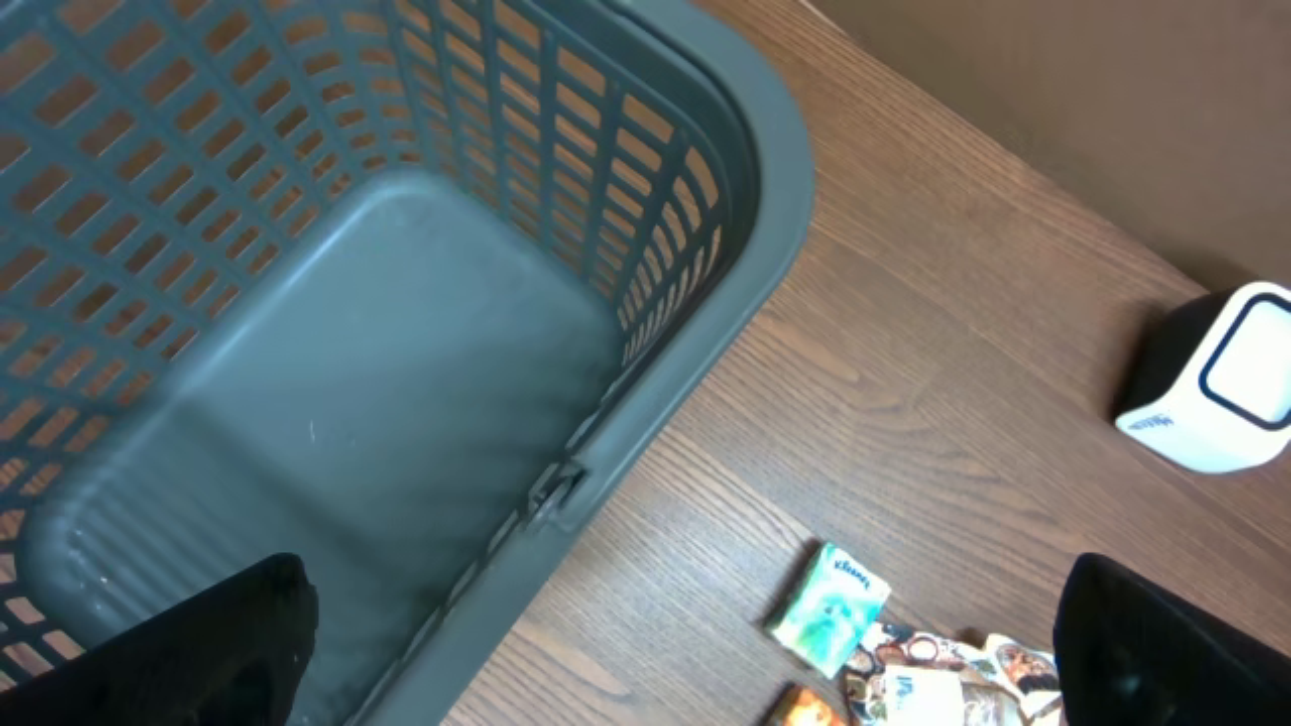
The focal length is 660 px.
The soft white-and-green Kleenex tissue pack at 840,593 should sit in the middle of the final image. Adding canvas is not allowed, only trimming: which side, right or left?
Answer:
left
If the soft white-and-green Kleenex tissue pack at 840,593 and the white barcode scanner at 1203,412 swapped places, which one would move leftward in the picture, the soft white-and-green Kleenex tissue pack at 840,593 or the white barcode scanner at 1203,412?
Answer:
the white barcode scanner
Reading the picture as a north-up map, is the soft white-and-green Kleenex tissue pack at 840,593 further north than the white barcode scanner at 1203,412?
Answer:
no
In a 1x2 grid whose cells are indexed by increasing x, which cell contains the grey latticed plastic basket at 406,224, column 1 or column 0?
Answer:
column 0
